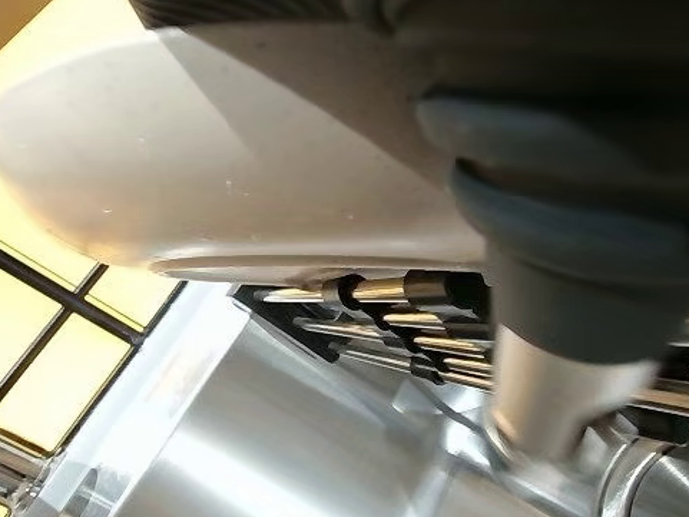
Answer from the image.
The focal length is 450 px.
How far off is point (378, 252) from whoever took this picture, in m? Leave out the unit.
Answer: 0.118
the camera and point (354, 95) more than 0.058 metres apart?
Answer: yes
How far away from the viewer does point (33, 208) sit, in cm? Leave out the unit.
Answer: 16.6
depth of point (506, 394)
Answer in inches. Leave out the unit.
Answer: 4.1
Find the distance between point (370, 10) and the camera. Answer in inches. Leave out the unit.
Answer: 2.5
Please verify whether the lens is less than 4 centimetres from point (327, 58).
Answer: no
